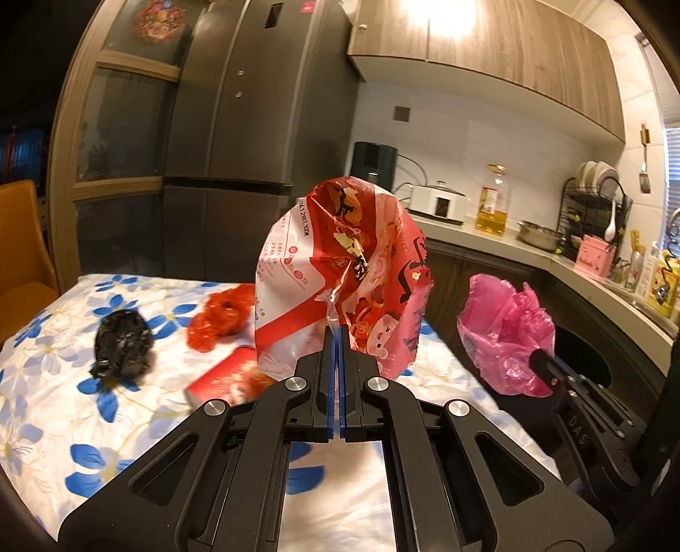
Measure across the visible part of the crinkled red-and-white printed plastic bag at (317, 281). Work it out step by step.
Real size ≈ 10.5 cm
Opposite edges: (255, 286), (430, 273)
Size in the image = √((430 − 255)² + (286 − 273)²) = 175 px
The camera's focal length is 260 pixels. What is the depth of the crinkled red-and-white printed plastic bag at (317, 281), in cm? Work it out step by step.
Depth = focal length × real size ÷ size in the image = 260 × 10.5 ÷ 175 = 15.6 cm
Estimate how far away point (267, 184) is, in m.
0.846
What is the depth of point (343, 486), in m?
0.166
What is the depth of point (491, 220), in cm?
105.0
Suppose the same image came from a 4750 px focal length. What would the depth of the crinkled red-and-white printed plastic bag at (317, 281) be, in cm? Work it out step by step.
Depth = focal length × real size ÷ size in the image = 4750 × 10.5 ÷ 175 = 285.0 cm
